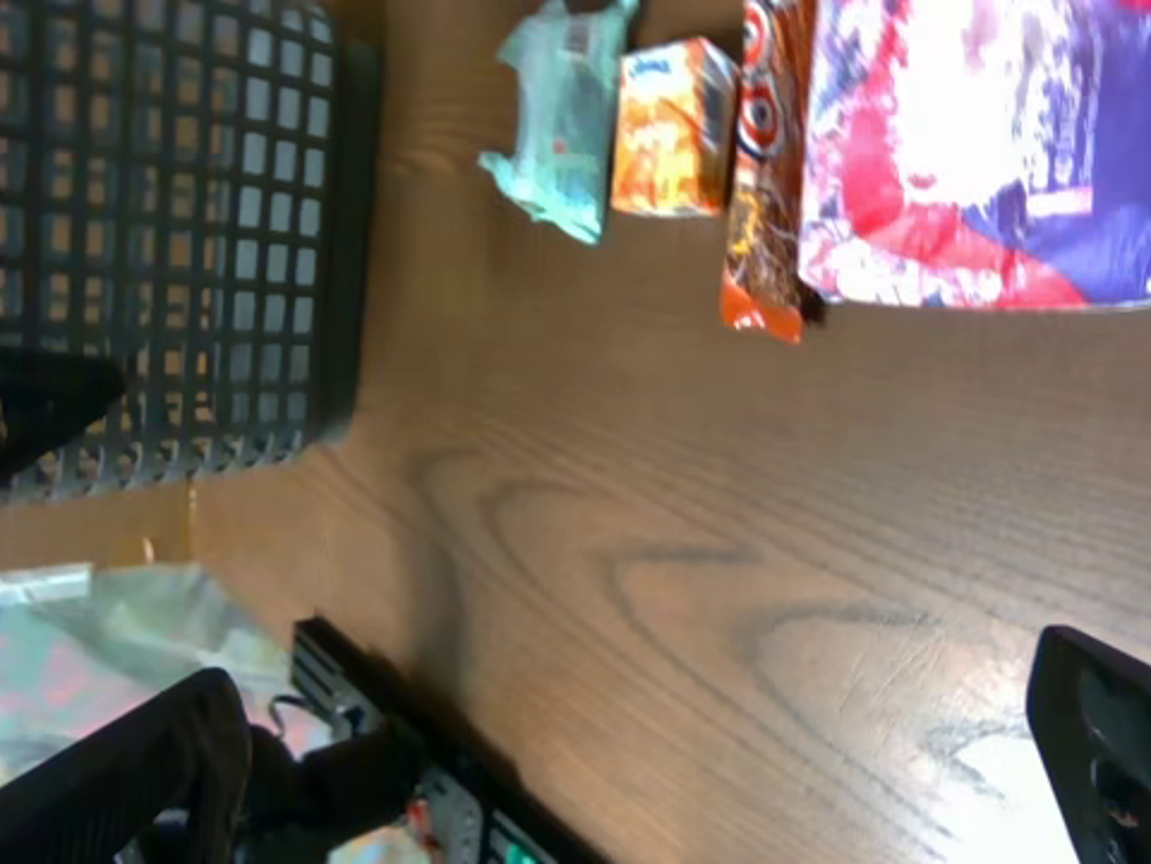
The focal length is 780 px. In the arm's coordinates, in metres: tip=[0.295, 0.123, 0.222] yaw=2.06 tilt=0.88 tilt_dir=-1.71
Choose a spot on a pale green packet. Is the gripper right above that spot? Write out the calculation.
Pale green packet: at (564, 46)
Spot straight below the gripper: (1098, 557)
Offset right in the image ~ -0.219 m
Offset up in the image ~ 0.240 m
Image right, in the arm's axes = (cos(yaw), sin(yaw)) = (cos(2.06), sin(2.06)) = (-0.470, 0.883)
Image up, in the arm's axes = (-sin(yaw), cos(yaw)) = (-0.883, -0.470)
Move = offset right * image right + offset up * image up = -0.219 * (-0.470, 0.883) + 0.240 * (-0.883, -0.470) = (-0.109, -0.306) m
Goal = tip + move = (0.295, 0.123) + (-0.109, -0.306) = (0.186, -0.183) m
Length of the move = sqrt((-0.109)**2 + (-0.306)**2) = 0.325 m
Lined up (within 0.02 m)? 0.325 >= 0.02, so no
